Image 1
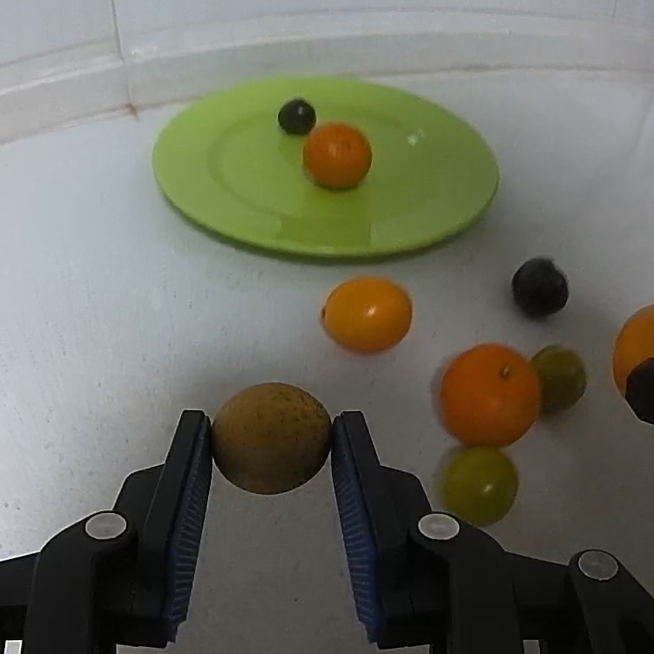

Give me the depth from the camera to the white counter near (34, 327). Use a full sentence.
The distance between the lens and the white counter near (34, 327) is 0.244 metres.
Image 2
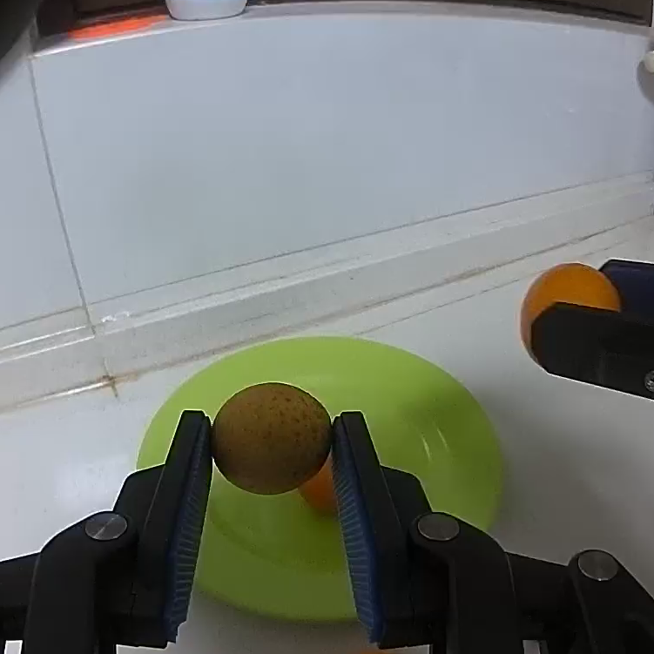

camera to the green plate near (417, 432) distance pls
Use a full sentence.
Measured from the camera, the green plate near (417, 432) is 0.326 metres away.
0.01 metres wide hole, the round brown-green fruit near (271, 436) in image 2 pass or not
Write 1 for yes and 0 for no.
0
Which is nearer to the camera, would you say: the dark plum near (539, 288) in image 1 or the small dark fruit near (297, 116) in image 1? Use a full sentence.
Between the dark plum near (539, 288) in image 1 and the small dark fruit near (297, 116) in image 1, the one that comes first in depth is the dark plum.
